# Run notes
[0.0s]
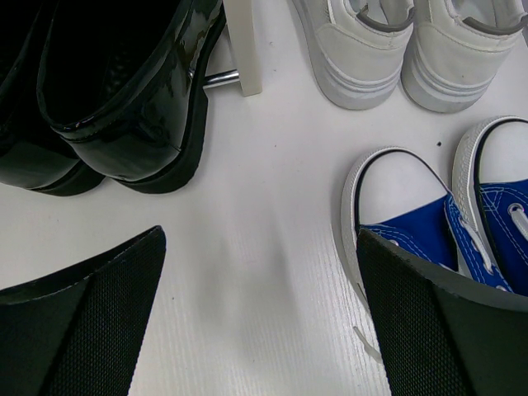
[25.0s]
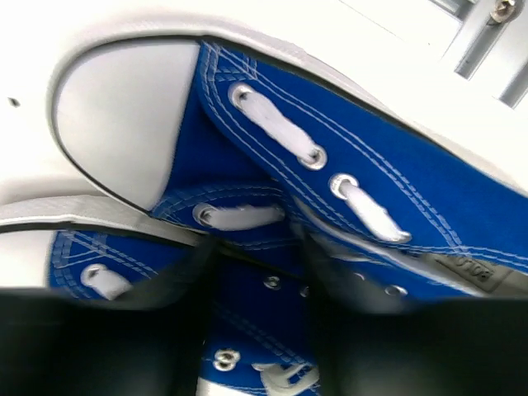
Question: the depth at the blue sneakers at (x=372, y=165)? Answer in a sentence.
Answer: The estimated depth of the blue sneakers at (x=372, y=165) from the camera is 4.3in.

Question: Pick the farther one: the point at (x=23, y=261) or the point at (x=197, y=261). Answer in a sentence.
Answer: Between the point at (x=23, y=261) and the point at (x=197, y=261), the object deeper in the scene is the point at (x=23, y=261).

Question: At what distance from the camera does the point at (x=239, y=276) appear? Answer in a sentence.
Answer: In camera coordinates, the point at (x=239, y=276) has a depth of 5.1in.

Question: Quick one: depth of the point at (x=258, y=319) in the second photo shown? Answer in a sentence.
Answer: The point at (x=258, y=319) in the second photo shown is at a depth of 4.9in.

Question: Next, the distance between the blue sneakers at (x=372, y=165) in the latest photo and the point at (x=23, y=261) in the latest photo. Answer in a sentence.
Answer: In the real scene, the blue sneakers at (x=372, y=165) in the latest photo and the point at (x=23, y=261) in the latest photo are separated by 6.1in, point to point.

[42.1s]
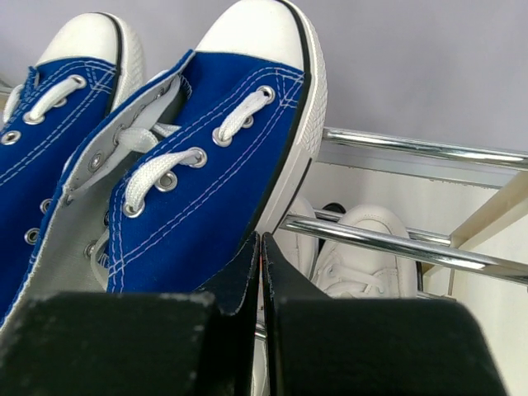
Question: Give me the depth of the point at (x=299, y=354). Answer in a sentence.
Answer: From where the picture was taken, the point at (x=299, y=354) is about 1.2in away.

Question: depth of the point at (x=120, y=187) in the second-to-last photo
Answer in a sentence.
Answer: Measured from the camera, the point at (x=120, y=187) in the second-to-last photo is 5.2in away.

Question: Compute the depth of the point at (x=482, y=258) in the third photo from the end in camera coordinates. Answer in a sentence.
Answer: The camera depth at the point at (x=482, y=258) in the third photo from the end is 8.2in.

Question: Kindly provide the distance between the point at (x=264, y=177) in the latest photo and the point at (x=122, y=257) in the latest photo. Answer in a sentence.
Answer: The Euclidean distance from the point at (x=264, y=177) in the latest photo to the point at (x=122, y=257) in the latest photo measures 2.5in.

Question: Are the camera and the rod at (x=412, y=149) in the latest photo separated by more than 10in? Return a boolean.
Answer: false

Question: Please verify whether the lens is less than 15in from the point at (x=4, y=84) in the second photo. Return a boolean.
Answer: true

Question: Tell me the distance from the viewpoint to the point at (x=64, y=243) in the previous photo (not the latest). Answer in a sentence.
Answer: Seen from the camera, the point at (x=64, y=243) in the previous photo (not the latest) lies at a depth of 5.4in.

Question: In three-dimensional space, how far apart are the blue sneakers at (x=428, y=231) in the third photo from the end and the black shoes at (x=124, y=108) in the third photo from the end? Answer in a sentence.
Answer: In the real scene, the blue sneakers at (x=428, y=231) in the third photo from the end and the black shoes at (x=124, y=108) in the third photo from the end are separated by 8.2in, point to point.

